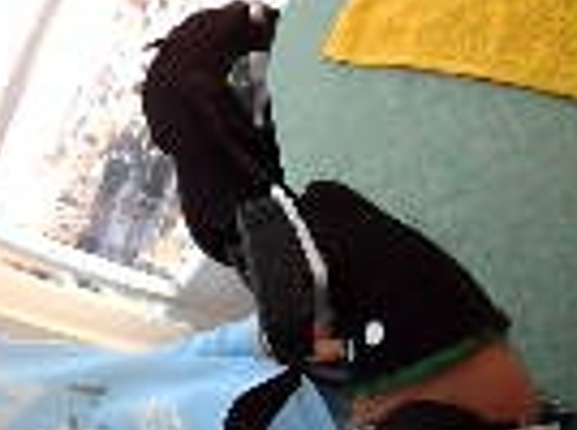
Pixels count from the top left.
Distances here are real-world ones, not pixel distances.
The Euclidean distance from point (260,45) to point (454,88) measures 51.4 centimeters.
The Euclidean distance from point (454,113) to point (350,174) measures 9.9 centimeters.
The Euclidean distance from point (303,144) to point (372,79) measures 9.9 centimeters.
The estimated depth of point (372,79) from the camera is 29.9 centimeters.
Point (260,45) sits 63.7 centimeters from the camera.
